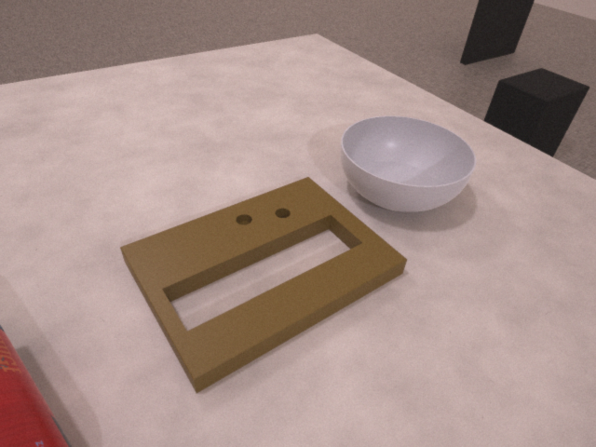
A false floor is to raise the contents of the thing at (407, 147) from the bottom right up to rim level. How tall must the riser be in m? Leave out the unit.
0.041
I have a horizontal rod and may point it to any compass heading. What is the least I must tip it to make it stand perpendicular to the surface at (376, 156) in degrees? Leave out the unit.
47
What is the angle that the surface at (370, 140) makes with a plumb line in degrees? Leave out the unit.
23
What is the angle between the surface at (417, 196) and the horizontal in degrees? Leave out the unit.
83
